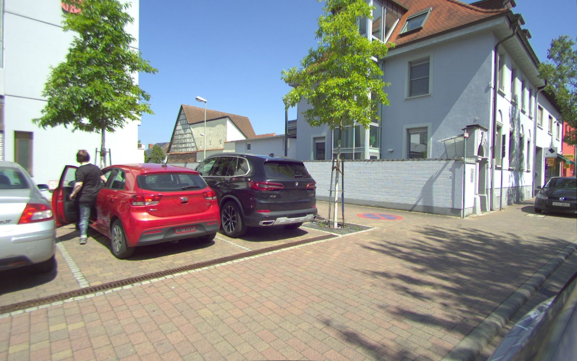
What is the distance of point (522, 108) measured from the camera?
15707mm

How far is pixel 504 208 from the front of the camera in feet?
40.4

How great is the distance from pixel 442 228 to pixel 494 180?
6.27 metres

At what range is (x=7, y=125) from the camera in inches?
404

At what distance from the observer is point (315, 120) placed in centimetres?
790

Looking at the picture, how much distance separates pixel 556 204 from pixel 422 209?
16.6 feet

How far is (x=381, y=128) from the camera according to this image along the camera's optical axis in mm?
15355

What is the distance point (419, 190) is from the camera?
11.3 meters

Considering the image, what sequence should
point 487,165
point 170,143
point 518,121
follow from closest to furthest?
point 487,165 < point 518,121 < point 170,143

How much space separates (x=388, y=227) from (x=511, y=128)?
10.9m

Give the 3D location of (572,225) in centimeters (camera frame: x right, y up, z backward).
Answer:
(872, -141, -904)

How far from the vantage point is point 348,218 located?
361 inches

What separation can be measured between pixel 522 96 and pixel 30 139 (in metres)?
22.4

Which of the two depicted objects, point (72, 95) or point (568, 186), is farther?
point (568, 186)

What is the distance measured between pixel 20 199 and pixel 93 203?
2295 mm

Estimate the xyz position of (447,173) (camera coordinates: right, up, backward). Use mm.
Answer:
(5753, 137, -10546)

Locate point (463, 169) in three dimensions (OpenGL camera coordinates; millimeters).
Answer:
(6079, 241, -10162)

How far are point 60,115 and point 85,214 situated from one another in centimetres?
408

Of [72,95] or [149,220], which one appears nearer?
[149,220]

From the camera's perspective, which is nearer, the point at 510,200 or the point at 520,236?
the point at 520,236

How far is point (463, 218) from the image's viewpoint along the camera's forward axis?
9657 mm

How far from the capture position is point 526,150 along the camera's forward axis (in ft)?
55.2

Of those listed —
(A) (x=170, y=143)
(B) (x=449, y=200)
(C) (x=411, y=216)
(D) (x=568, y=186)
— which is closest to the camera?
(C) (x=411, y=216)
